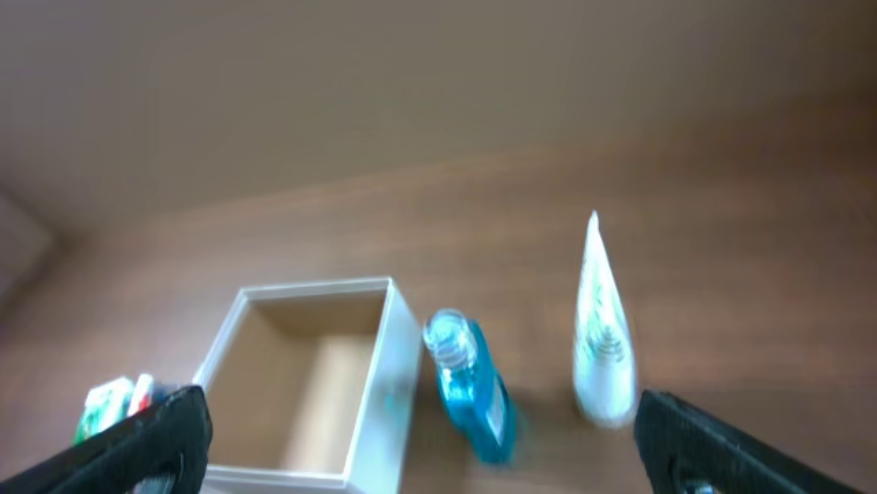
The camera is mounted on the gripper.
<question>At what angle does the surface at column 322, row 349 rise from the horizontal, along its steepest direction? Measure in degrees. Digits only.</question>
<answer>1</answer>
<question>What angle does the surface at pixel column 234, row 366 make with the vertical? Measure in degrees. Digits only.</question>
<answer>0</answer>
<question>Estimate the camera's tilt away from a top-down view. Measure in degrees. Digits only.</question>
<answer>45</answer>
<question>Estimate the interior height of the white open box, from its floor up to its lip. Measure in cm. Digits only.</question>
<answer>10.1</answer>
